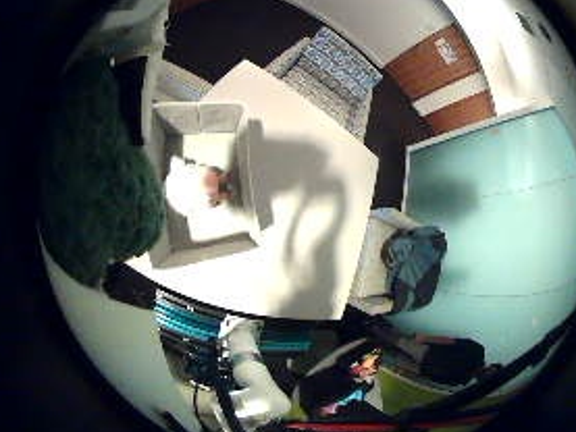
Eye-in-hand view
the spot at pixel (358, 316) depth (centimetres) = 160
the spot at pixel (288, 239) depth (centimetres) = 51
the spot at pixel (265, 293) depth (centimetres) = 48
